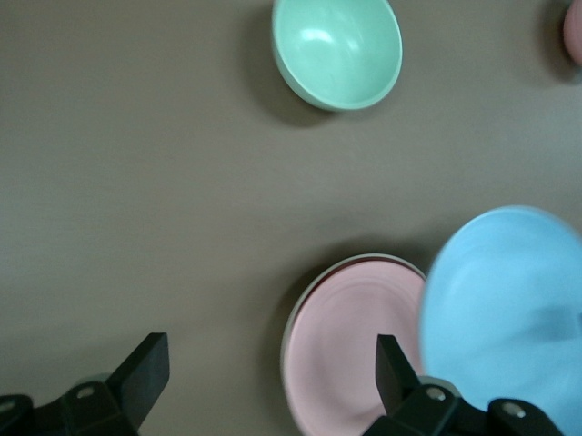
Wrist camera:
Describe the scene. A mint green bowl sits near the top of a plain greyish surface, with a pink plate and a blue plate close together at the lower right. Part of a pink object shows at the top right corner. Two black gripper fingers reach in from the bottom edge.
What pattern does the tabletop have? None, it's plain
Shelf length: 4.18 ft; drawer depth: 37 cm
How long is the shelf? 4.18 ft
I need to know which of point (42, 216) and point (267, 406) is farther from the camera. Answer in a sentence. Point (267, 406) is deeper.
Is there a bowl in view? Yes, there is a bowl near the top.
